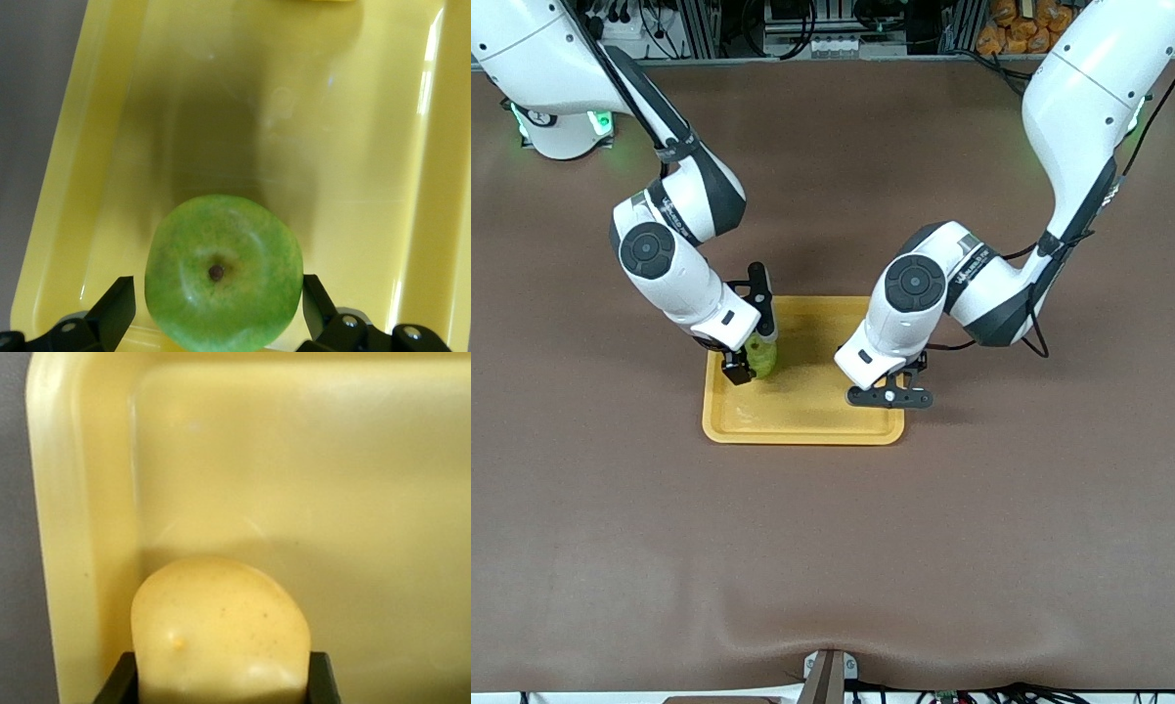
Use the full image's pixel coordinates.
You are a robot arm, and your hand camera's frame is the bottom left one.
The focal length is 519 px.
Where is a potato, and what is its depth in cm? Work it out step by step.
Pixel: (221, 640)
Edges: (139, 688), (306, 688)
Size in the image = 306 − 139 = 167 px
Actual size ≈ 4.2 cm
Depth = focal length × actual size ÷ size in the image = 519 × 4.2 ÷ 167 = 13.1 cm
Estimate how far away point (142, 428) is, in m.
0.18
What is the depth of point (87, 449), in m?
0.17
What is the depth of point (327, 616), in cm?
20.0
